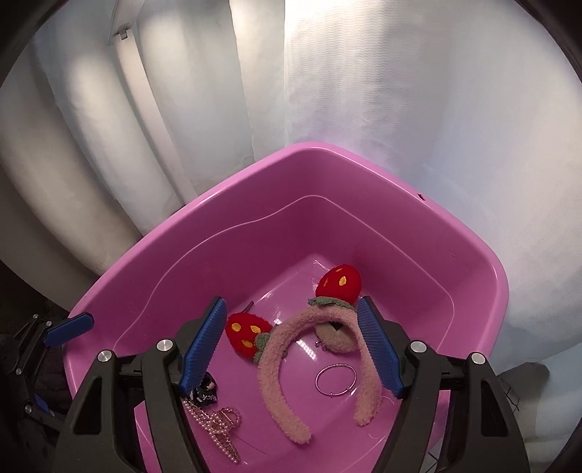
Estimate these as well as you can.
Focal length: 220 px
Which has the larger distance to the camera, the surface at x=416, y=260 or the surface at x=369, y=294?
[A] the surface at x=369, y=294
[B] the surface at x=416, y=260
[A] the surface at x=369, y=294
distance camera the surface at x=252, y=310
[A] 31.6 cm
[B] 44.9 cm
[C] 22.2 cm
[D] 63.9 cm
[A] 31.6 cm
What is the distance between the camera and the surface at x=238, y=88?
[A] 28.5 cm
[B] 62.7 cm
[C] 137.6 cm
[A] 28.5 cm
